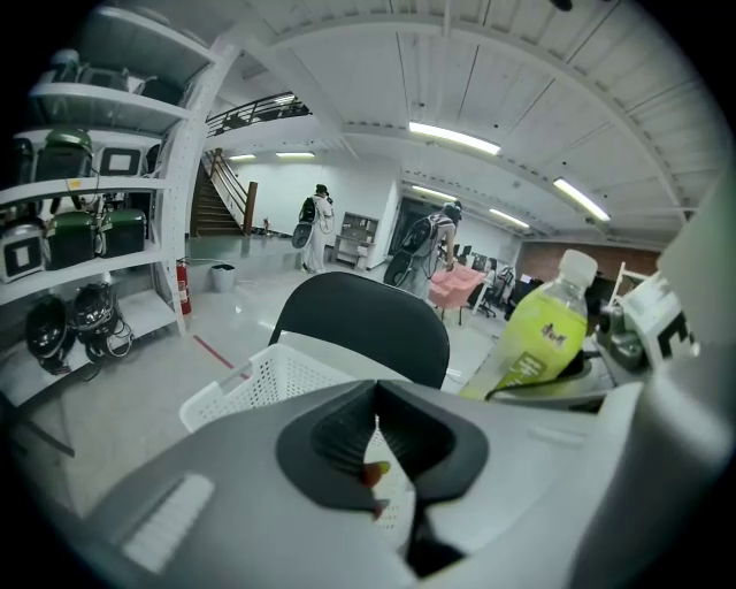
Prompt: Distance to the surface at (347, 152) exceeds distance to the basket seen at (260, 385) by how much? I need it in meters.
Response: ~3.30 m

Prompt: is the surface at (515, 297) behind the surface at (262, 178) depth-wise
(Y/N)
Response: N

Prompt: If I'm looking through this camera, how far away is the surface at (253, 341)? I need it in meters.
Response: ~1.12 m

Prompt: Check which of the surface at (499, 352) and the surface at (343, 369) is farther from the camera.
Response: The surface at (343, 369)

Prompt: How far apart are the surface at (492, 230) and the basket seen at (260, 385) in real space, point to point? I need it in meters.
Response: ~6.25 m

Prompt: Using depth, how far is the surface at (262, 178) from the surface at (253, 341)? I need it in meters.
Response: ~5.36 m

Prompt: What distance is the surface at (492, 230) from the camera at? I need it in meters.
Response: ~4.62 m

